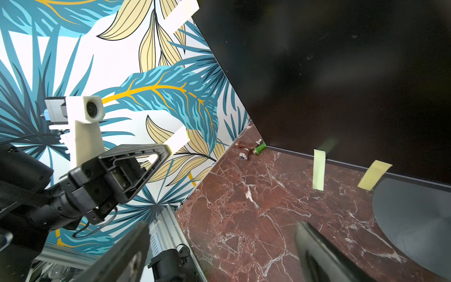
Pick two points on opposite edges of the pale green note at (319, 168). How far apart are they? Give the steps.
Real size ≈ 7.1 cm
Edge pixels: (318, 189), (320, 150)
Size in the image = √((320 - 318)² + (189 - 150)²) = 39 px
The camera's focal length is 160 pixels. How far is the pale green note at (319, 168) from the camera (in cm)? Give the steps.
Depth = focal length · real size / size in the image = 160 · 7.1 / 39 = 29.1 cm
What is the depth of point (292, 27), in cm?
16.5
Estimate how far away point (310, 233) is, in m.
0.08
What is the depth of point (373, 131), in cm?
20.9
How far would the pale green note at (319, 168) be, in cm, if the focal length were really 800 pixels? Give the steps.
Depth = focal length · real size / size in the image = 800 · 7.1 / 39 = 145.6 cm
